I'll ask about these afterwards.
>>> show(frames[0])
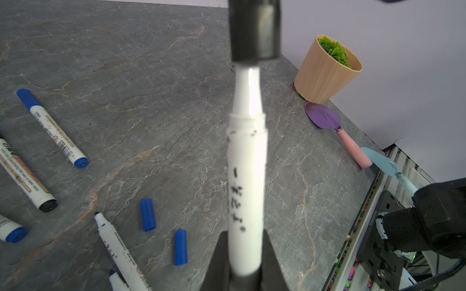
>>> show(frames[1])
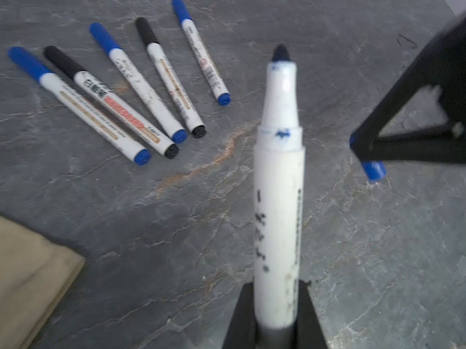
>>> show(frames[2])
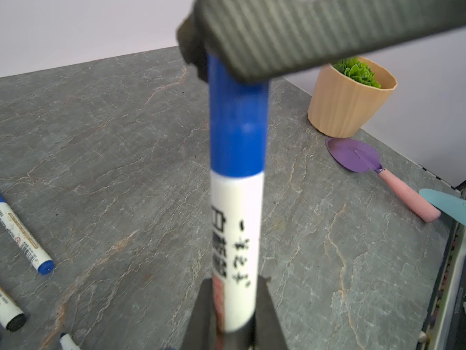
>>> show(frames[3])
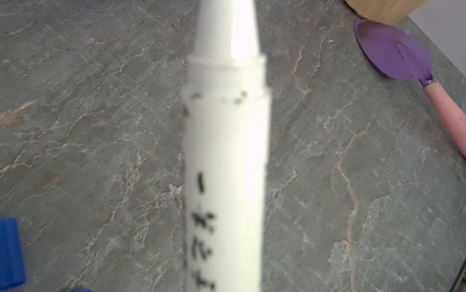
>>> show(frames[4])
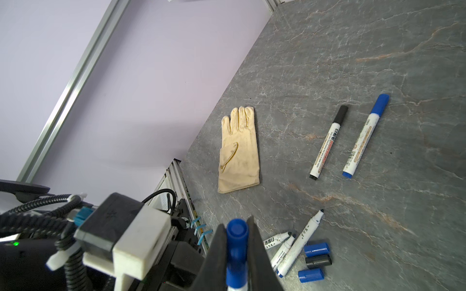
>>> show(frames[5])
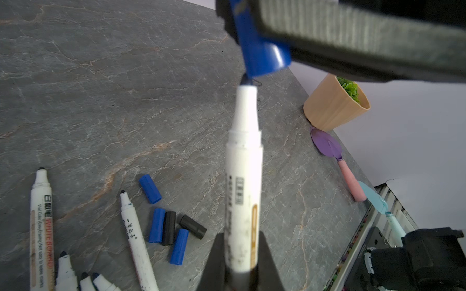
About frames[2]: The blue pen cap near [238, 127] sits 4.5 cm from the camera.
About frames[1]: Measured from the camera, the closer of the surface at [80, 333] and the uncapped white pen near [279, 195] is the uncapped white pen near [279, 195].
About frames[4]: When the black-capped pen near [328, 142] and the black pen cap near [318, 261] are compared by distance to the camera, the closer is the black pen cap.
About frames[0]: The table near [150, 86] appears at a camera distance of 32.8 cm.
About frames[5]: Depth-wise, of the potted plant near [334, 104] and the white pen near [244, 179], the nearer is the white pen.
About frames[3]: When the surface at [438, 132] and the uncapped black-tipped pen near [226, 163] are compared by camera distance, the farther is the surface at [438, 132].
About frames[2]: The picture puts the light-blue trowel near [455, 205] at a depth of 39.3 cm.
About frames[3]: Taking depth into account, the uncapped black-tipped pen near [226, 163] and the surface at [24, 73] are 25.6 cm apart.
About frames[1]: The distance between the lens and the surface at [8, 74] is 22.2 cm.
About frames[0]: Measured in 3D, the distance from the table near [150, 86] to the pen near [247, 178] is 33.7 cm.
